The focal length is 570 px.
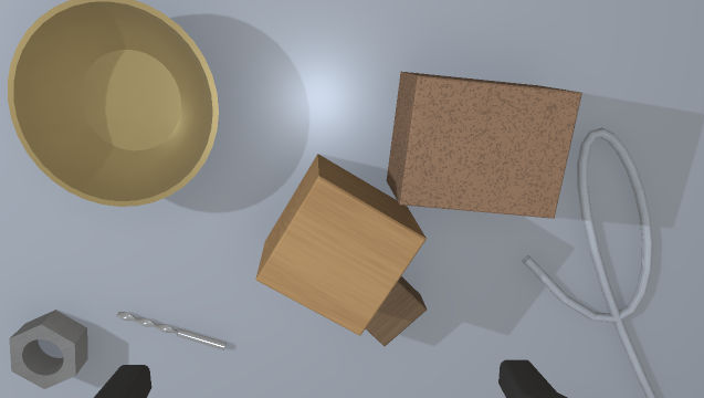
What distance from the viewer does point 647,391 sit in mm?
384

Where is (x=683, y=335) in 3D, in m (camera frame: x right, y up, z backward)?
(0.218, -0.090, -0.381)

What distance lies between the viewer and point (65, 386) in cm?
36.1

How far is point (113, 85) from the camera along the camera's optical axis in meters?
0.312

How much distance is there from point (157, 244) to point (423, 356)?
0.185 metres

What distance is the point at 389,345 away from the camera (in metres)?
0.369

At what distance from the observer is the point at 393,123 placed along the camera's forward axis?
33.1 centimetres

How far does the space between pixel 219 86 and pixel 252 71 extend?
0.82 inches

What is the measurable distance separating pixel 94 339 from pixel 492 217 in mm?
262

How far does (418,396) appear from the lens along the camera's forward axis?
380 mm

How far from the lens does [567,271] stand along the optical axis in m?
0.363

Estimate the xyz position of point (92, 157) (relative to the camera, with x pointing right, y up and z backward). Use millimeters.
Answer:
(-145, 23, -314)

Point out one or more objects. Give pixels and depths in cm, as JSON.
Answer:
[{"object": "box", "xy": [480, 145], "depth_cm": 28.2}, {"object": "nut", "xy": [41, 362], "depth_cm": 34.6}, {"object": "block", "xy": [339, 245], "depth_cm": 28.3}, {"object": "bowl", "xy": [113, 101], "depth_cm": 31.4}]

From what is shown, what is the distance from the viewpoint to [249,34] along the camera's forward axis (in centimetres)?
31.5
